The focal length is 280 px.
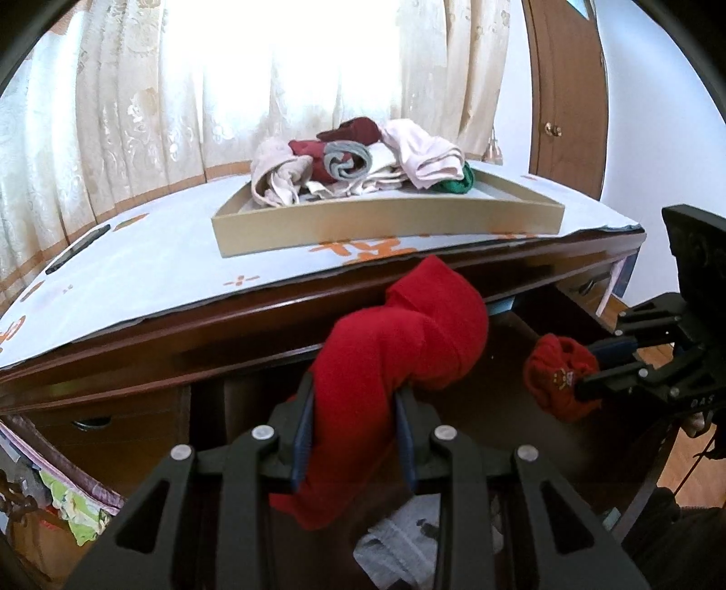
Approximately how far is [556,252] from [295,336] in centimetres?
24.1

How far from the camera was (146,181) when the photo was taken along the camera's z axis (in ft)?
1.55

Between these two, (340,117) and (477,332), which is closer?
(477,332)

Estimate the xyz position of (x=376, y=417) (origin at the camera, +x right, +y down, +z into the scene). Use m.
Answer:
(0.008, 0.040, 0.099)

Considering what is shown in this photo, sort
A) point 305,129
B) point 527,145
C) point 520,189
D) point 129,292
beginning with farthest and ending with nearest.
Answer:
point 527,145, point 305,129, point 520,189, point 129,292

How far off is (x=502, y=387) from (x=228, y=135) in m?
0.71

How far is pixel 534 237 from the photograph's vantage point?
198 millimetres

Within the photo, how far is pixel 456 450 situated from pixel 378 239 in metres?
0.15

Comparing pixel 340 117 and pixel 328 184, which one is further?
pixel 340 117

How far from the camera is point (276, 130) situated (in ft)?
1.75

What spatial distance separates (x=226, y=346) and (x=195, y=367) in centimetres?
3.0

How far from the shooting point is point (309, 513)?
0.09 metres

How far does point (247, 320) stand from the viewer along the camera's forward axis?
5.51 inches

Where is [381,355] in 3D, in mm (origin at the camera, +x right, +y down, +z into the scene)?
(10, 18, 108)

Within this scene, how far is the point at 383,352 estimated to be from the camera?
0.358 feet

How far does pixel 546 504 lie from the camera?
0.05m

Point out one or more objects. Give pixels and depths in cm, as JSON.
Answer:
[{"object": "long red roll", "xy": [399, 345], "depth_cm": 11.2}, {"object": "tray", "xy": [390, 218], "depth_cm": 18.4}]

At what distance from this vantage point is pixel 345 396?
99 mm
